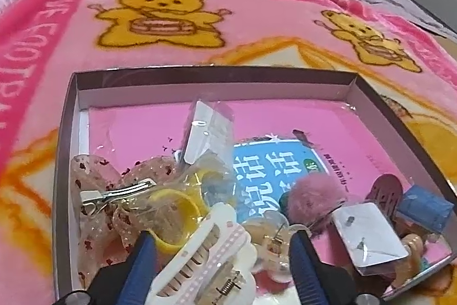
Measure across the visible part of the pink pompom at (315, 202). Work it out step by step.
Real span ≈ 3.1 cm
Edge pixels: (299, 178), (324, 216)
Apparent span = √((324 - 299)² + (216 - 178)²) = 45 px
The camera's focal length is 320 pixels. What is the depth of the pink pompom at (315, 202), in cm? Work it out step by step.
Distance from the camera = focal length × real span / apparent span = 320 × 3.1 / 45 = 22.0 cm
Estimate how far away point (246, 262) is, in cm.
16.1
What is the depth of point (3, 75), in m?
0.281
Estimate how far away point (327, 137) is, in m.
0.306
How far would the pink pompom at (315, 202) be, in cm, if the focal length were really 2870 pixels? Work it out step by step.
Distance from the camera = focal length × real span / apparent span = 2870 × 3.1 / 45 = 197.7 cm
